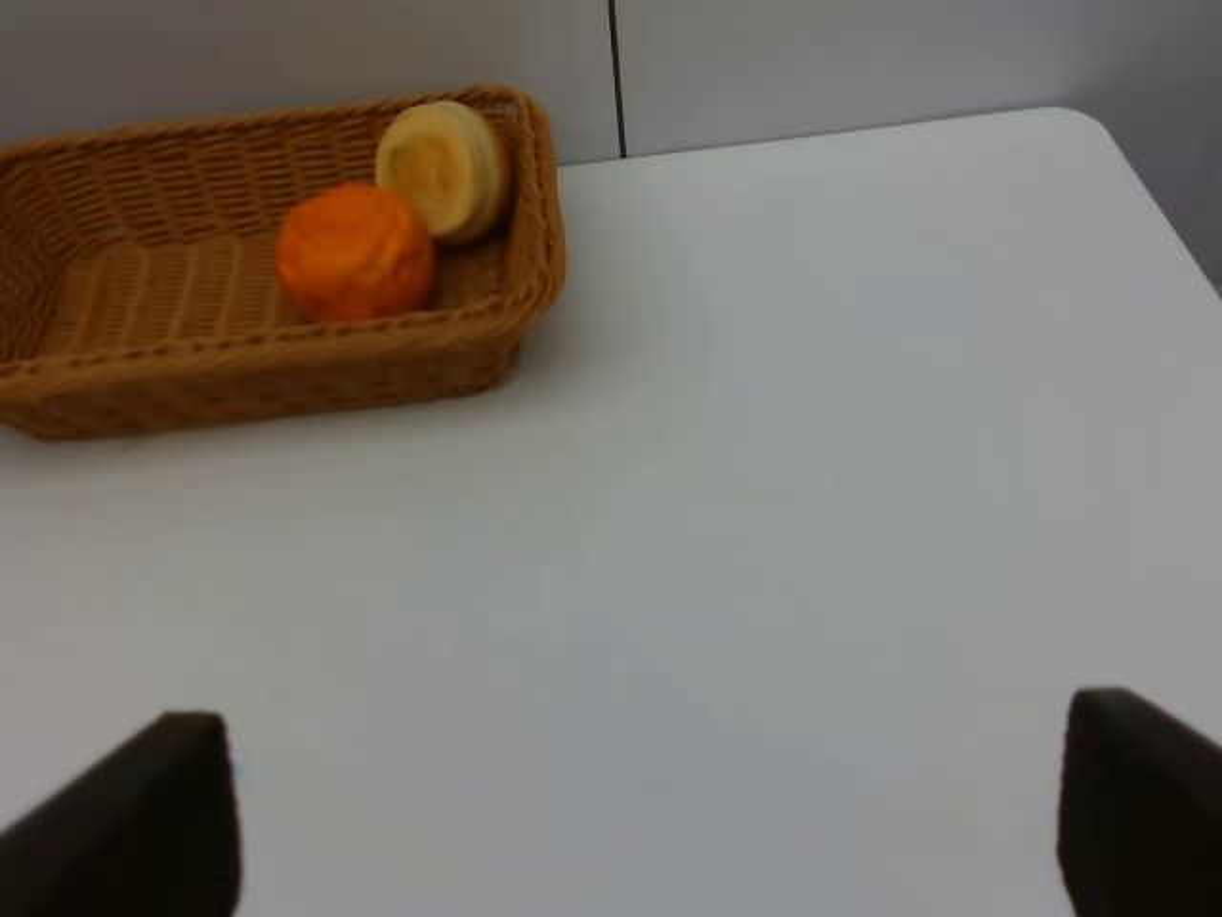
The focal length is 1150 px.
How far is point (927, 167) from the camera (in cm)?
65.6
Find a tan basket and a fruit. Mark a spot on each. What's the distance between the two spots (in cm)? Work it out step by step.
Tan basket: at (146, 316), depth ~ 59.1 cm
Fruit: at (354, 249), depth ~ 52.8 cm
Gap in the image plane ~ 12.1 cm
Depth gap = 59.1 - 52.8 = 6.3 cm
Distance = sqrt(gap in the image plane**2 + depth gap**2) = sqrt(12.1**2 + 6.3**2) = 13.6 cm
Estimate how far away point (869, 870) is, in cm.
37.3
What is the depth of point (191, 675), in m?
0.448
